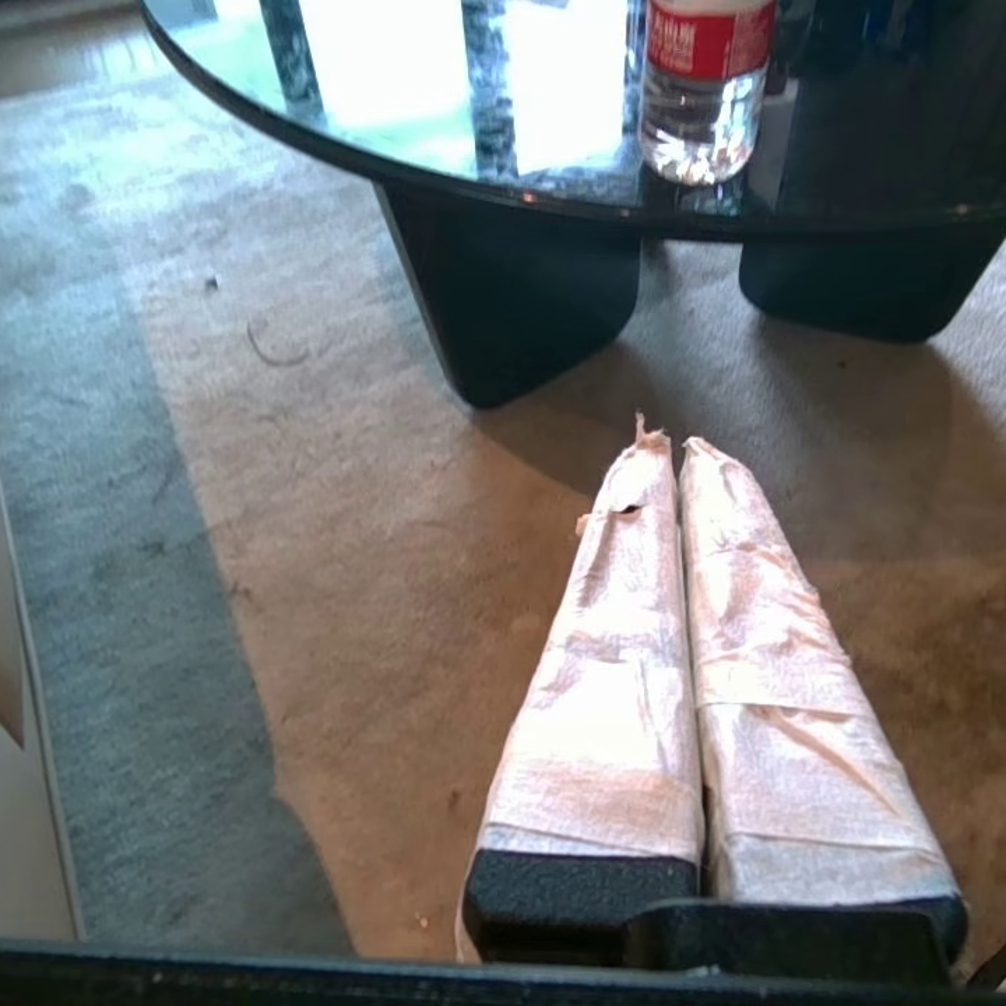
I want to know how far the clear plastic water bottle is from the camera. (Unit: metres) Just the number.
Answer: 0.441
